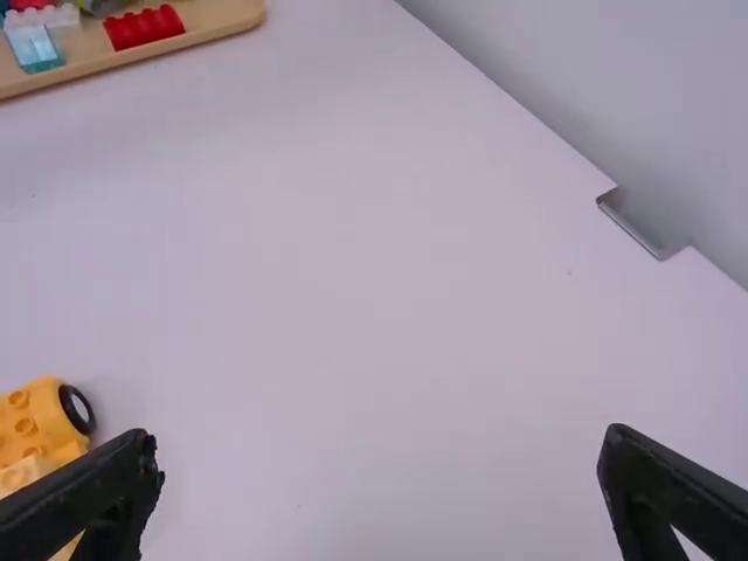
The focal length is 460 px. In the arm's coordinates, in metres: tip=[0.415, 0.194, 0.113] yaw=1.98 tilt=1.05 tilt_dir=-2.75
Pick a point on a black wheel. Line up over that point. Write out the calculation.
Black wheel: at (77, 410)
Where the gripper would land: (369, 532)
Offset right in the image ≈ -0.148 m
Offset up in the image ≈ 0.052 m
Image right, in the arm's axes = (cos(yaw), sin(yaw)) = (cos(1.98), sin(1.98)) = (-0.398, 0.917)
Image up, in the arm's axes = (-sin(yaw), cos(yaw)) = (-0.917, -0.398)
Move = offset right · image right + offset up · image up = -0.148 · (-0.398, 0.917) + 0.052 · (-0.917, -0.398) = (0.011, -0.156) m
Target = tip + move = (0.415, 0.194) + (0.011, -0.156) = (0.426, 0.038) m
Distance to move = √(0.011² + (-0.156)²) = 0.156 m
Lined up before moving (within 0.02 m)? 0.156 ≥ 0.02, so no
